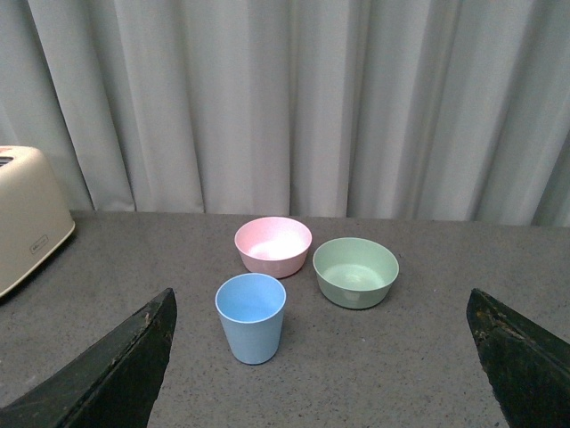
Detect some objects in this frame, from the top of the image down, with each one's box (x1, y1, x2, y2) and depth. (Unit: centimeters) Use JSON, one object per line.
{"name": "gray curtain", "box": [0, 0, 570, 226], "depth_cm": 62.3}
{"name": "cream toaster", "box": [0, 146, 75, 297], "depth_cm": 54.3}
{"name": "pink bowl", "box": [234, 217, 312, 278], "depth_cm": 60.8}
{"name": "green bowl", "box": [313, 237, 399, 309], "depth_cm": 54.8}
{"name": "blue cup", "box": [216, 273, 286, 365], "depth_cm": 44.3}

